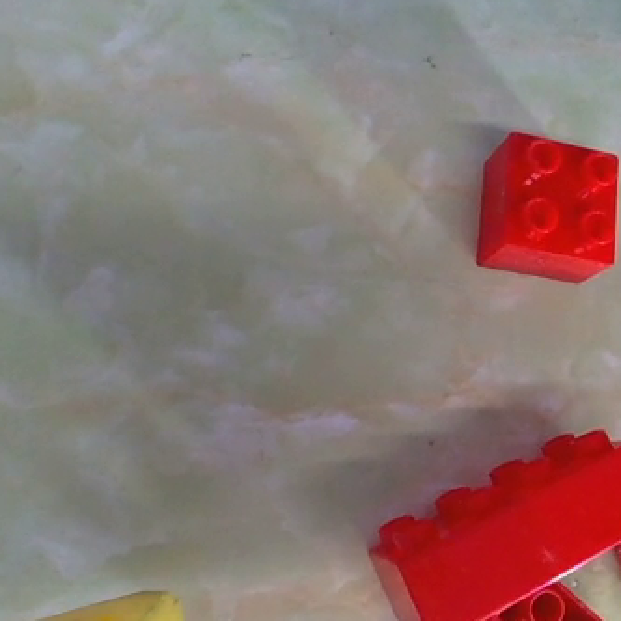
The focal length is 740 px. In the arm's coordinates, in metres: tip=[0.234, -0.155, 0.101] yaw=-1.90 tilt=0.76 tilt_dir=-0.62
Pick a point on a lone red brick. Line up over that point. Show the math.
Lone red brick: pixel (549, 207)
Where the gripper would land: (309, 547)
Gap right in the image ~ 0.054 m
Gap up in the image ~ 0.084 m
Image right, in the arm's axes = (cos(yaw), sin(yaw)) = (cos(-1.90), sin(-1.90)) = (-0.323, -0.946)
Image up, in the arm's axes = (-sin(yaw), cos(yaw)) = (0.946, -0.323)
Move = gap right * image right + gap up * image up = 0.054 * (-0.323, -0.946) + 0.084 * (0.946, -0.323) = (0.062, -0.078) m
New position = tip + move = (0.234, -0.155) + (0.062, -0.078) = (0.296, -0.233) m
Length of the move = sqrt(0.062**2 + (-0.078)**2) = 0.100 m
Lined up before moving (within 0.02 m)? 0.100 >= 0.02, so no
